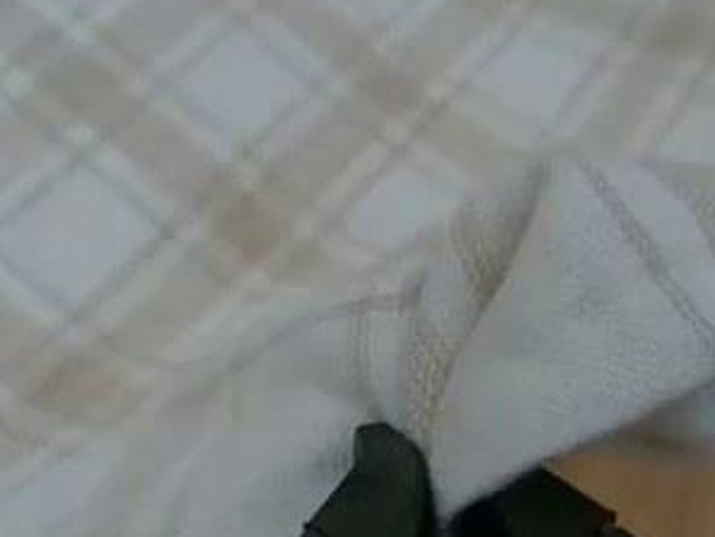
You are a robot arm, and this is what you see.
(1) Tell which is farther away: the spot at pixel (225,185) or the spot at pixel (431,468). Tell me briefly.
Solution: Farther: the spot at pixel (225,185)
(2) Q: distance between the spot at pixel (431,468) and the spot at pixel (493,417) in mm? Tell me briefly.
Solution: Somewhere around 12 mm.
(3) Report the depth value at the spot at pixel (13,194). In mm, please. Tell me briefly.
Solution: Somewhere near 234 mm.
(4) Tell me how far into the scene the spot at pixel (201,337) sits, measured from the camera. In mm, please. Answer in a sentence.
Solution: The depth is 230 mm.
